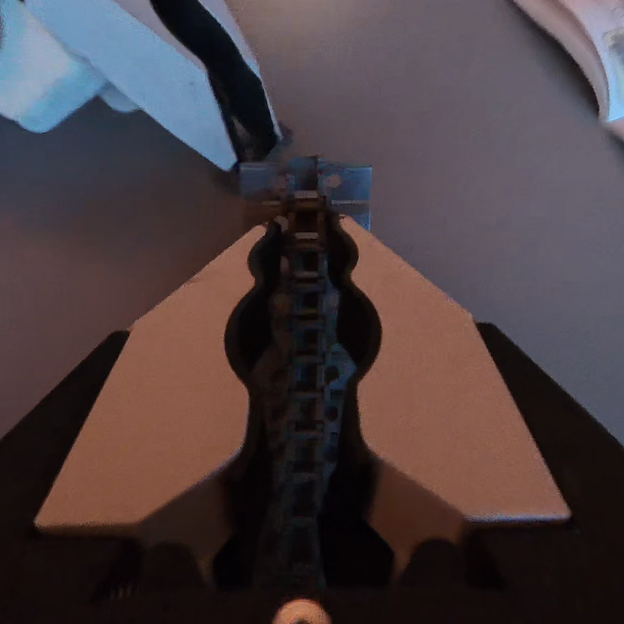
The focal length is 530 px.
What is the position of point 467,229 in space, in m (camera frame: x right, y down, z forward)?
(0.060, -0.034, 0.200)

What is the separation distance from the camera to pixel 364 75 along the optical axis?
0.225 m

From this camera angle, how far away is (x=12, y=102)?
15.2cm

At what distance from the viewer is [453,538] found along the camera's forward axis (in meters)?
0.066

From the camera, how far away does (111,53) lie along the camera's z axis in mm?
128

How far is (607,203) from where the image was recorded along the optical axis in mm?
205

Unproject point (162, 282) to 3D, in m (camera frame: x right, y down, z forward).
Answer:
(-0.054, -0.012, 0.189)

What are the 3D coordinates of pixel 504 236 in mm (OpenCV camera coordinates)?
(74, -31, 199)

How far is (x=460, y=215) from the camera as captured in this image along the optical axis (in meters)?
0.202

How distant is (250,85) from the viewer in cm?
16.3

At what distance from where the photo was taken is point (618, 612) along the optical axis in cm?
5.9

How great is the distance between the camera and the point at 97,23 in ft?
0.408
